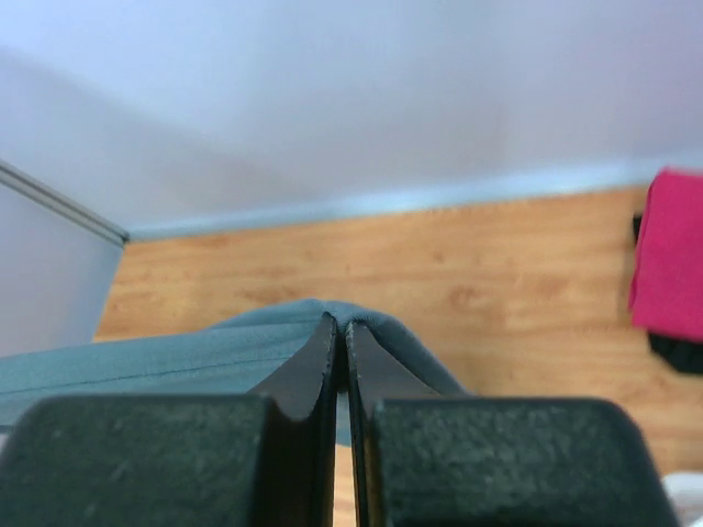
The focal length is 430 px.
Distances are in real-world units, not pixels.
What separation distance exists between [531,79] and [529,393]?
37.3 cm

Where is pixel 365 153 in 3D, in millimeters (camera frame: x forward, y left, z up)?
(628, -27, 160)

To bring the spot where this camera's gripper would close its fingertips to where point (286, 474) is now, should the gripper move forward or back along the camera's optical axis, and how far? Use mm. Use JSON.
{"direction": "back", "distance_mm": 107}

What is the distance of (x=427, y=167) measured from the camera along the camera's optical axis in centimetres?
64.3

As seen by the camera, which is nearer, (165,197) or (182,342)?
(182,342)

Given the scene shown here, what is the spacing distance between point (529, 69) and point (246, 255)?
551 millimetres

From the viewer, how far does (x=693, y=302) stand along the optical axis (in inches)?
16.96

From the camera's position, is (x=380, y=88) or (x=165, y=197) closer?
(x=380, y=88)

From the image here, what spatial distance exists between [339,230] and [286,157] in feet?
0.514

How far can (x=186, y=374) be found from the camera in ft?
0.560

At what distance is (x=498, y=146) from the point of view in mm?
585

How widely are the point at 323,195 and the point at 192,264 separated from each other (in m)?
0.307

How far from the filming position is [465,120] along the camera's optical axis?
546mm

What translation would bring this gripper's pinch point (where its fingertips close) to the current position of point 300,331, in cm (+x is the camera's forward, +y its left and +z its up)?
(1.5, 1.7, -0.6)

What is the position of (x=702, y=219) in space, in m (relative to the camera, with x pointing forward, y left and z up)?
(0.468, -0.397, 0.048)

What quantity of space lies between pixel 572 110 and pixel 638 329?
0.909 ft

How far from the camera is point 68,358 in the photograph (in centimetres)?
17.6

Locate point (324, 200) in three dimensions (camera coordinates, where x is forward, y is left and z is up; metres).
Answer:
(0.761, 0.039, 0.109)

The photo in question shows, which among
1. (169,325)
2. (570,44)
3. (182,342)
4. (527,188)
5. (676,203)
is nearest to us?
(182,342)

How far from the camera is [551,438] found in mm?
32

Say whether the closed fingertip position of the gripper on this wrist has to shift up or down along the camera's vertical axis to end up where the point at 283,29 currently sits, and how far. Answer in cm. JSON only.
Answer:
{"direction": "up", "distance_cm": 26.9}

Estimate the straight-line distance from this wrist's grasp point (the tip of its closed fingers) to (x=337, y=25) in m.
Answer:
0.396

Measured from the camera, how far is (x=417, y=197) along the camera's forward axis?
697 mm

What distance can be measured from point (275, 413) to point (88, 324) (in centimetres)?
103.7

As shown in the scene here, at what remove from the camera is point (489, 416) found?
0.033 metres

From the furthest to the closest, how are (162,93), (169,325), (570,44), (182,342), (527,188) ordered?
(169,325) > (527,188) > (162,93) > (570,44) > (182,342)

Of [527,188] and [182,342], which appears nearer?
[182,342]
